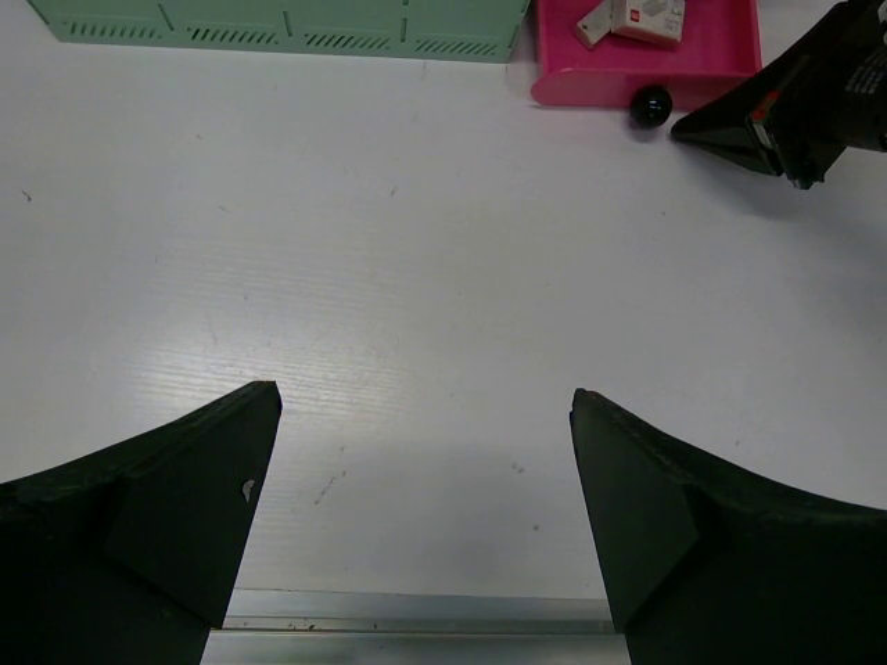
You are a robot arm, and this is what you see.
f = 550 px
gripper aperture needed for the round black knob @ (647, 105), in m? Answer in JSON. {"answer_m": 0.029}
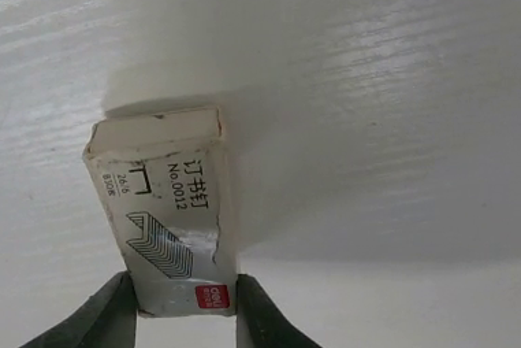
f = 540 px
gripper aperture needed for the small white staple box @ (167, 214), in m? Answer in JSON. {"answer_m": 0.029}
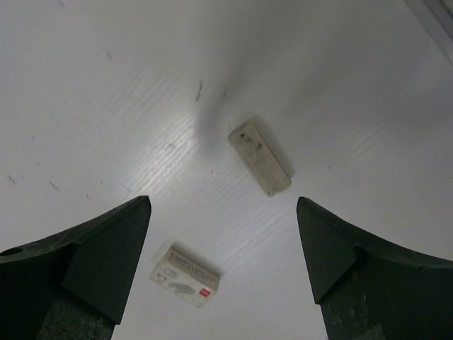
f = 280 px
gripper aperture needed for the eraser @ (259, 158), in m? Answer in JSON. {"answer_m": 0.020}
